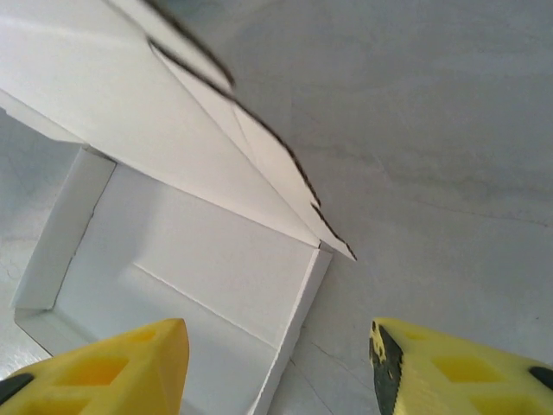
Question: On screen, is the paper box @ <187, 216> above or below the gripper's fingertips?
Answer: Above

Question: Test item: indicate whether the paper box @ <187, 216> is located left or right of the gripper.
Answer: Left

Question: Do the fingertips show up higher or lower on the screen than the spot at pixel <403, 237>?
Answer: Lower

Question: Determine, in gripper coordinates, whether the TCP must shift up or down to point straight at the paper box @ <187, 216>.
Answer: Down

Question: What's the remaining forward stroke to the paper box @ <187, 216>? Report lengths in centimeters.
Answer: About 14.4 cm

